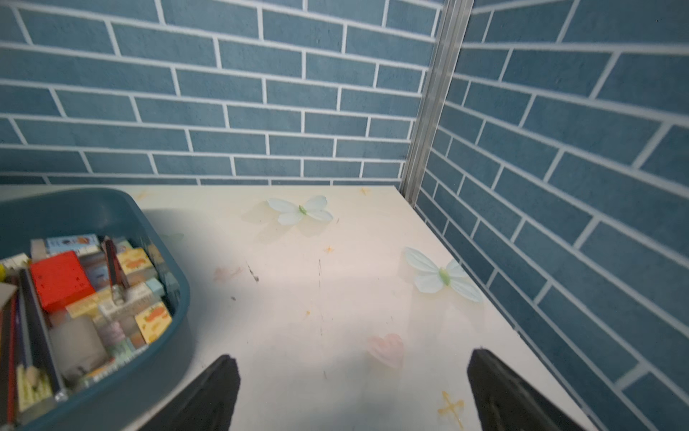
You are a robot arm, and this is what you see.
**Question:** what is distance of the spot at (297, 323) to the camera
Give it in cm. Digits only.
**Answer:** 24.2

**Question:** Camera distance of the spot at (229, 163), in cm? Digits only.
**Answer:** 45.2

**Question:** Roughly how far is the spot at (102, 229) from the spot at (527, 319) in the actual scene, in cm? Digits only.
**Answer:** 53.8

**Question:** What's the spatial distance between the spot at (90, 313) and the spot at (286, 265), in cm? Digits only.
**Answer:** 17.2

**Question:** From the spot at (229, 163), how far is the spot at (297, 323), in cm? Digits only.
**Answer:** 33.5

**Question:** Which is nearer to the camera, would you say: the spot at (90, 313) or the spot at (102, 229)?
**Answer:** spot at (90, 313)

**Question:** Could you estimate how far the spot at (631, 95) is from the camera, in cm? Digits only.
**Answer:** 22.1

